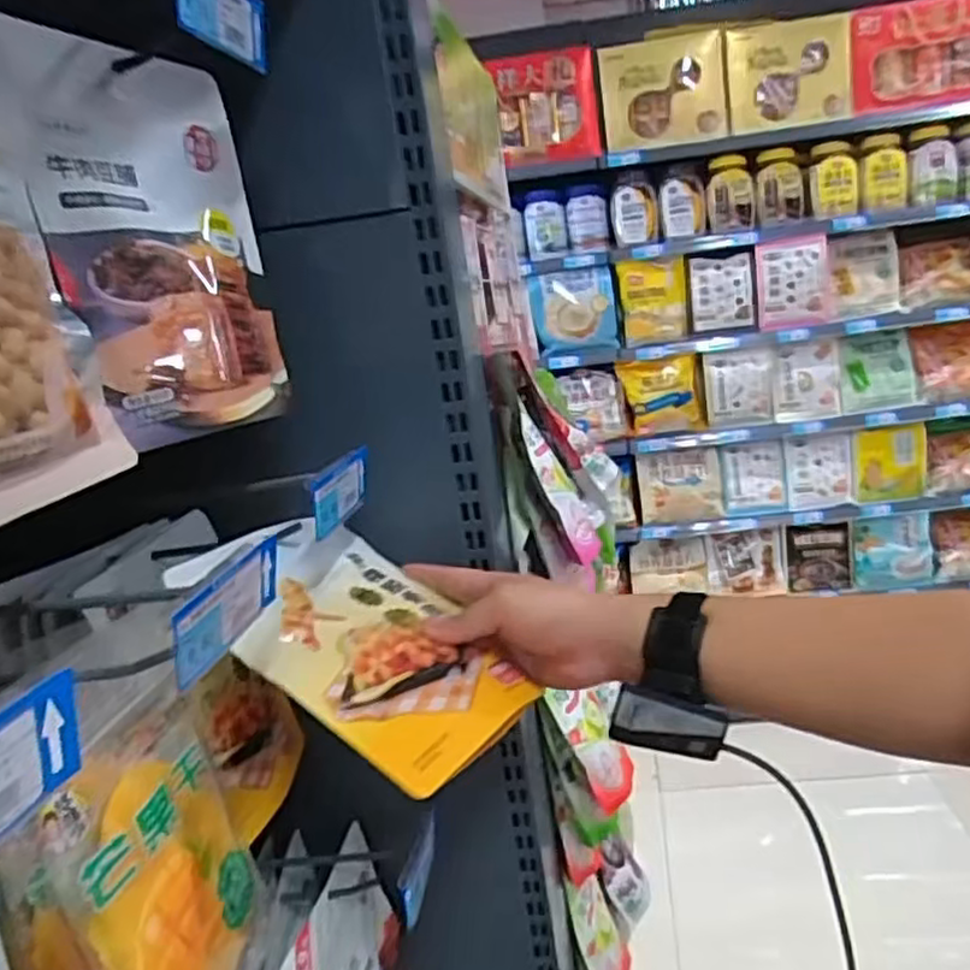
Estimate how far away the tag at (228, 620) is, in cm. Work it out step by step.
Edges: (277, 541), (174, 665)
Physical size ≈ 7.8 cm
Size in pixels = sqrt((277 - 174)^2 + (665 - 541)^2) = 161 px
Focal length ≈ 790 px
Depth = focal length * physical size / size in pixels = 790 * 7.8 / 161 = 38.3 cm
